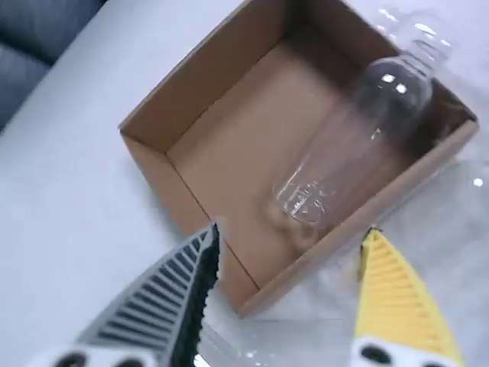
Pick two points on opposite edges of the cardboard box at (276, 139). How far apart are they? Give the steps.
Real size ≈ 16.4 cm
Opposite edges: (177, 222), (389, 45)
Size in the image = √((389 − 177)² + (222 − 45)²) = 276 px
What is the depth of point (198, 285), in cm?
10.2
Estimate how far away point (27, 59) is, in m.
0.35
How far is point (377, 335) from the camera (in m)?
0.08
